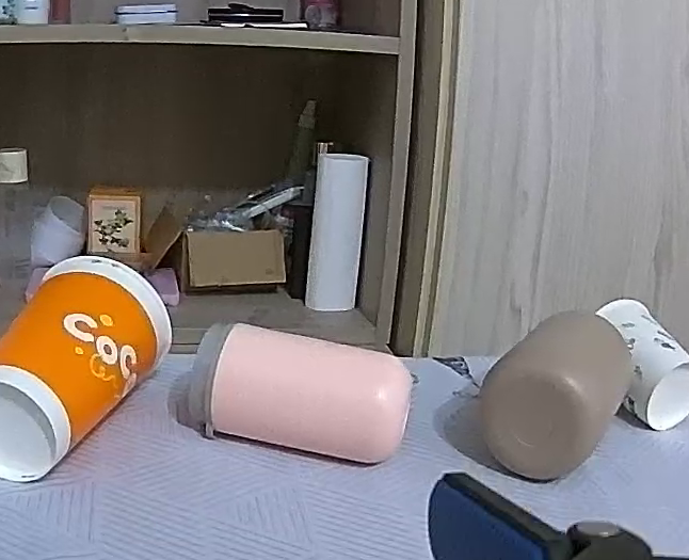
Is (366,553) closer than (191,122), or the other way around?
(366,553)

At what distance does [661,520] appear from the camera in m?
0.41

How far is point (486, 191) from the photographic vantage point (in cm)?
80.6

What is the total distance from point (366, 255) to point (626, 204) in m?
0.31

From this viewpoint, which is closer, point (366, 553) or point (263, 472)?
point (366, 553)

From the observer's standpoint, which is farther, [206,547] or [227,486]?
[227,486]

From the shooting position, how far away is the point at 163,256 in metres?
0.95

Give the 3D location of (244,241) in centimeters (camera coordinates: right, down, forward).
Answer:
(-11.7, -4.6, 93.8)

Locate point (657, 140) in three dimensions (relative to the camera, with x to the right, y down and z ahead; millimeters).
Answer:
(358, -154, 844)

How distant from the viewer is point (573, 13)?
0.78 m

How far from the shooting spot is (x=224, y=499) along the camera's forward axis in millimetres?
386

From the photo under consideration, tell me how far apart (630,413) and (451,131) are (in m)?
0.35

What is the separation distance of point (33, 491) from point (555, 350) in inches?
11.30

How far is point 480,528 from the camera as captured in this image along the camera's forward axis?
0.13m

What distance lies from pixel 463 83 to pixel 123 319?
1.523ft

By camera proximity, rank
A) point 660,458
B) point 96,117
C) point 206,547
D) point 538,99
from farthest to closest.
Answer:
1. point 96,117
2. point 538,99
3. point 660,458
4. point 206,547

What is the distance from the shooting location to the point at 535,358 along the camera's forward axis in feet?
1.41

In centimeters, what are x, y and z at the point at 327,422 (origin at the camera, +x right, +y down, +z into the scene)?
(-0.8, 7.5, 42.1)

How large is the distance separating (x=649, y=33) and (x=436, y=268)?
355mm

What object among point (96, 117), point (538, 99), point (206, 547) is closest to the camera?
point (206, 547)

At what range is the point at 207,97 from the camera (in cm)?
103.1

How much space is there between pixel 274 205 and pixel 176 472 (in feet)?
2.10

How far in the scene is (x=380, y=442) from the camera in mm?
425
